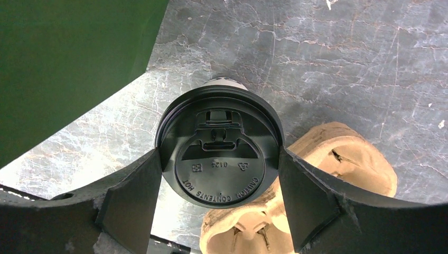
1. Width of the black lid please. No need to be exact.
3 in.
